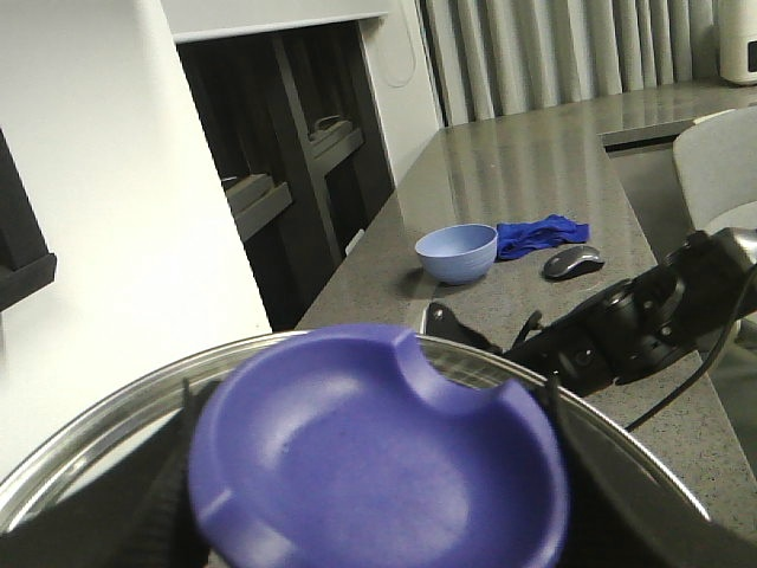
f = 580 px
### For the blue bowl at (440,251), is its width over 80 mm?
Yes.

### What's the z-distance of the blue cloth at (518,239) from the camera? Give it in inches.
42.6 in.

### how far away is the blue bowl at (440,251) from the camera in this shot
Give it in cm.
105.6 cm.

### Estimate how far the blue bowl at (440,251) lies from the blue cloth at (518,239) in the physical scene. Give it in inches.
6.0 in.

